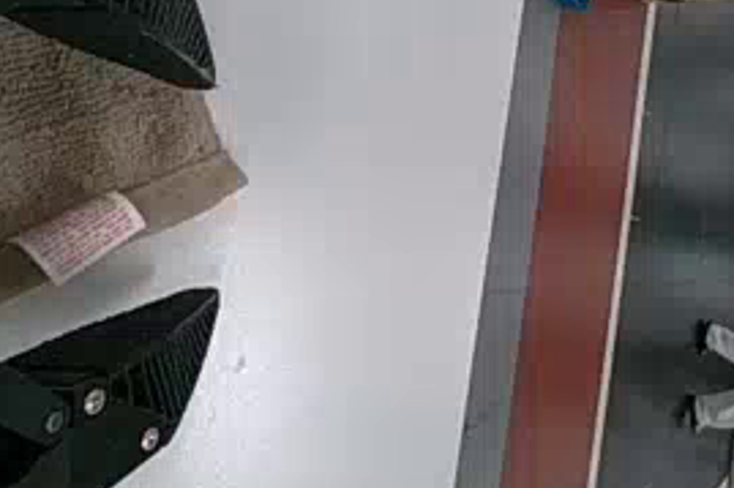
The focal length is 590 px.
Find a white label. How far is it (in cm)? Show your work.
Location: (80, 235)
Opposite edges: (35, 263), (129, 203)
Size in pixels = √((129 − 35)² + (263 − 203)²) = 112 px
Actual size ≈ 3.2 cm
Depth = focal length × actual size ÷ size in pixels = 590 × 3.2 ÷ 112 = 16.9 cm
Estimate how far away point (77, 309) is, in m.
0.188
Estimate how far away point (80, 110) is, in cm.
18.6
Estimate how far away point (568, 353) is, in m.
2.430
